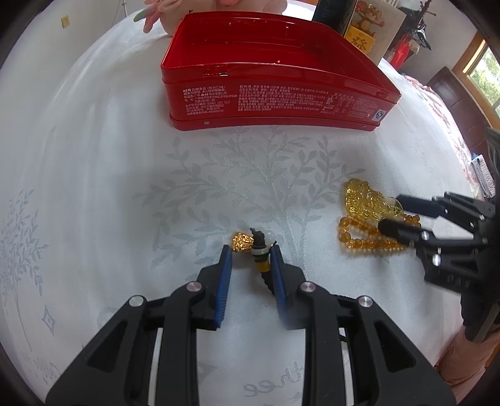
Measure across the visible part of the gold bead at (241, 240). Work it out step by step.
Actual size ≈ 1.3 cm
Endpoints: (241, 252), (242, 232)
Apparent size = √((242 - 241)² + (252 - 232)²) = 20 px
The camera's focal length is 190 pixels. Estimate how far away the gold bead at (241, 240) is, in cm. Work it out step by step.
Distance = focal length × actual size / apparent size = 190 × 1.3 / 20 = 12.3 cm
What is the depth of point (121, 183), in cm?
13.7
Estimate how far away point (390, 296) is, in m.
0.127
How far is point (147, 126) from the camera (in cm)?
16.1
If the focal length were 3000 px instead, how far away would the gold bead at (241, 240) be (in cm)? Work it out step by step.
Distance = focal length × actual size / apparent size = 3000 × 1.3 / 20 = 195.0 cm
